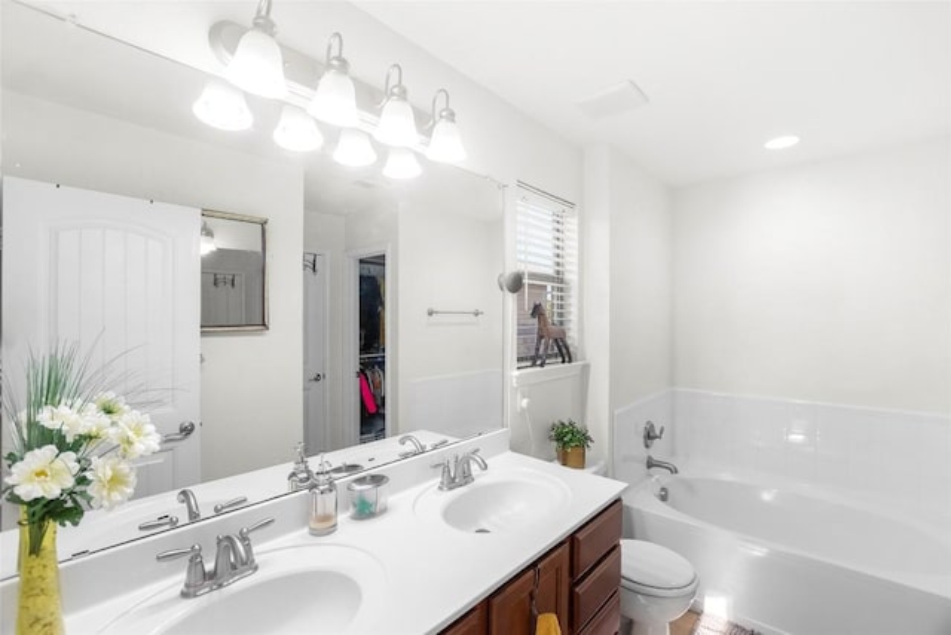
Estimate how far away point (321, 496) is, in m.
1.163
